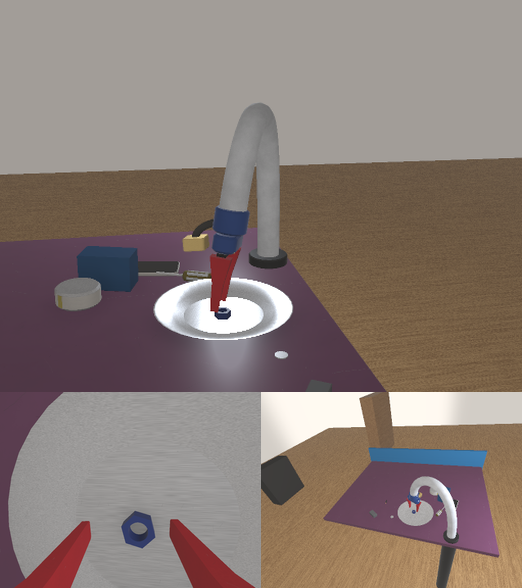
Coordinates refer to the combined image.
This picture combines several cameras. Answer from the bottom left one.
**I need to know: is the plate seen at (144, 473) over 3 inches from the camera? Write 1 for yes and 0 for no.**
1

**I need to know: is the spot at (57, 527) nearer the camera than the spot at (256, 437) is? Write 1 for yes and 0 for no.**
0

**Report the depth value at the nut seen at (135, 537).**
4.8 inches

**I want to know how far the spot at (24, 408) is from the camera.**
5.2 inches

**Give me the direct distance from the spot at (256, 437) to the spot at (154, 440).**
2.9 inches

